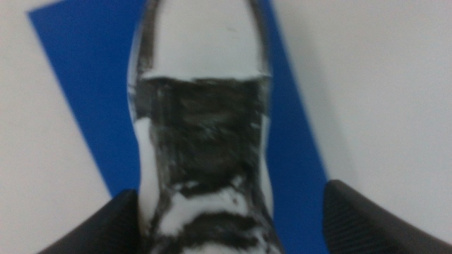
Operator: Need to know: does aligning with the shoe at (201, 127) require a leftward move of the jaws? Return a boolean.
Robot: True
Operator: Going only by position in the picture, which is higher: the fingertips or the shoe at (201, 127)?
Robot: The shoe at (201, 127)
